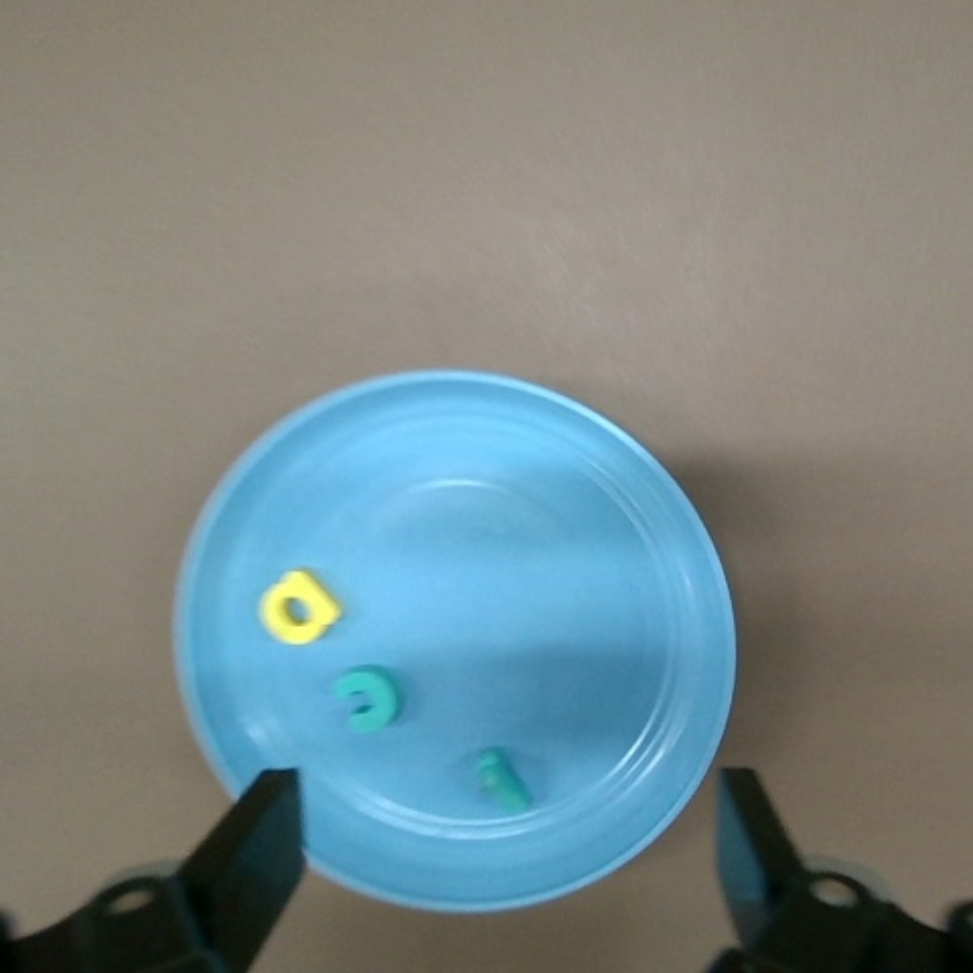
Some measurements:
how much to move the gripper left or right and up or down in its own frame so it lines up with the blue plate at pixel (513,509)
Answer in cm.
Left by 0.7 cm, up by 4.6 cm.

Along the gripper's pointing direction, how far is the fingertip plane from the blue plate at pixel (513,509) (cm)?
About 12.7 cm.

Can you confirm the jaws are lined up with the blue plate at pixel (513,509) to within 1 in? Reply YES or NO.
NO

